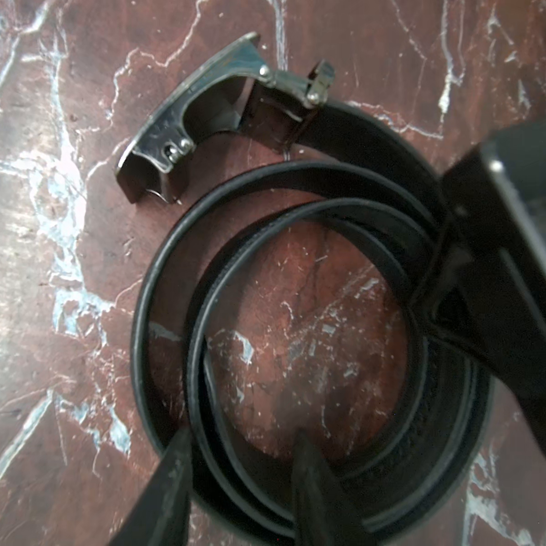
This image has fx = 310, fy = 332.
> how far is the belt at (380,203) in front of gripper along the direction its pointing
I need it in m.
Approx. 0.058 m.
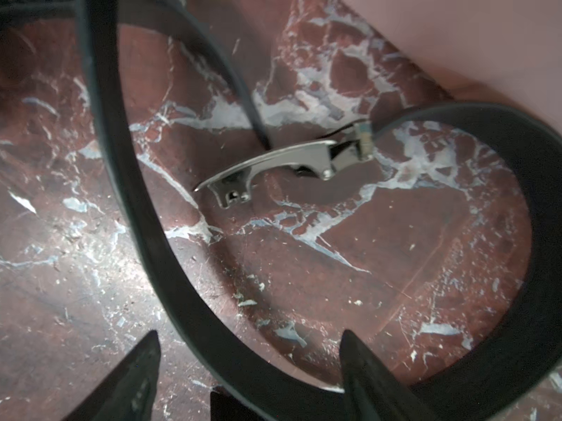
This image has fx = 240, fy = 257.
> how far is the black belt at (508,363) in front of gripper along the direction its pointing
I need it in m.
Approx. 0.042 m.
